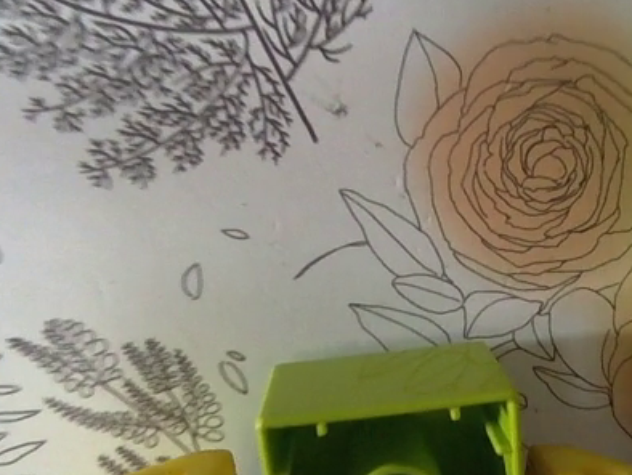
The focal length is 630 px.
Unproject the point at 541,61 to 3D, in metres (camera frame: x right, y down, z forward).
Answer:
(0.033, -0.025, 0.088)

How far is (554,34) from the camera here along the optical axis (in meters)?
0.09

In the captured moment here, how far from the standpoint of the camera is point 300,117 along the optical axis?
9.1 centimetres

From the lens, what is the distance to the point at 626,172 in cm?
9.0

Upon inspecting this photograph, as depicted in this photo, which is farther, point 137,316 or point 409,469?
point 137,316

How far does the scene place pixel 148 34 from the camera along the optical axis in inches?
3.53

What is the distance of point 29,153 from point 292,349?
47mm

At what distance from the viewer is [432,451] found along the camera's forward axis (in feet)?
0.28

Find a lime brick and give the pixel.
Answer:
(395,474)

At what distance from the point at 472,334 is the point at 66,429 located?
2.53 inches

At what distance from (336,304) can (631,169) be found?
49 mm

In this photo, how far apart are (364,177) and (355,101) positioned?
0.43 inches

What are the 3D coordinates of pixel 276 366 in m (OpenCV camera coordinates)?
(-0.006, 0.020, 0.096)

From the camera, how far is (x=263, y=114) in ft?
0.30

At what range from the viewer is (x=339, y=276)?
94mm

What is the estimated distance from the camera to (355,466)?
81 millimetres
